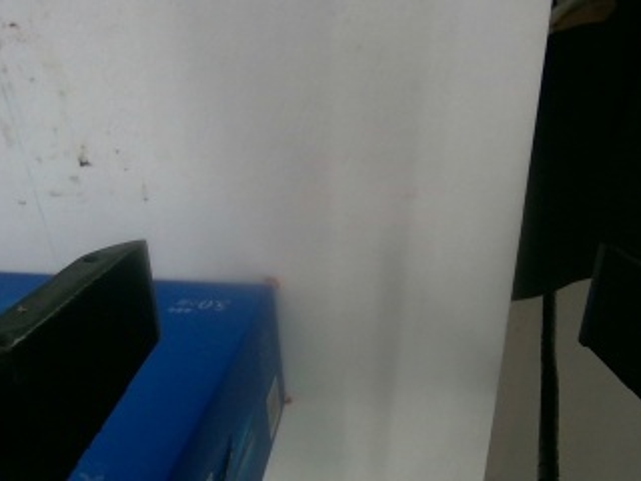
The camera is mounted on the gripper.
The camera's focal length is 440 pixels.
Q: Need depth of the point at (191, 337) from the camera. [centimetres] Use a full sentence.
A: The estimated depth of the point at (191, 337) from the camera is 22.5 cm.
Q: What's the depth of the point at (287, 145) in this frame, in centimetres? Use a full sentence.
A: The distance from the camera to the point at (287, 145) is 24.4 cm.
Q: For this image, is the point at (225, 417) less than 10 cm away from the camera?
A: No
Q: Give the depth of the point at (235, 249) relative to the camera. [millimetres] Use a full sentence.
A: Seen from the camera, the point at (235, 249) lies at a depth of 274 mm.
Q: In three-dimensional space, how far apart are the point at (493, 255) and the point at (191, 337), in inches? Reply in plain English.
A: Straight-line distance, the point at (493, 255) to the point at (191, 337): 6.9 in.
